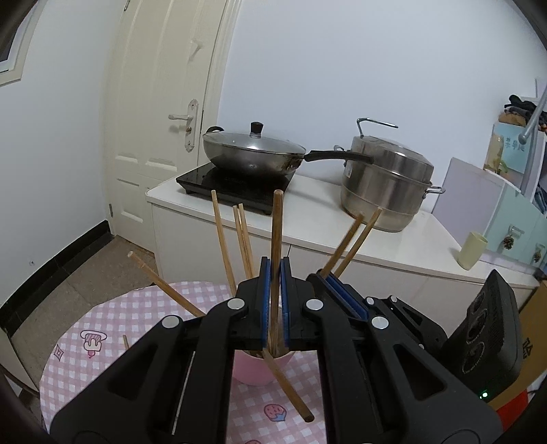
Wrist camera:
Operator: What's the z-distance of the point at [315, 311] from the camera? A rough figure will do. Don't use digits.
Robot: eight centimetres
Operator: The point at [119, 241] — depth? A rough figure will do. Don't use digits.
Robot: one hundred thirty-two centimetres
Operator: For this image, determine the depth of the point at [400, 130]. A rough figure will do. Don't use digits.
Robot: seventy-two centimetres
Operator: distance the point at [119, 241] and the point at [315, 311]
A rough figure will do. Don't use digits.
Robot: one hundred seventy-seven centimetres
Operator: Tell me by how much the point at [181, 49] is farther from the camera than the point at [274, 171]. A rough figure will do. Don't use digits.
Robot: eighteen centimetres
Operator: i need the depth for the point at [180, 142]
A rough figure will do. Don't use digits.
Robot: ninety-three centimetres
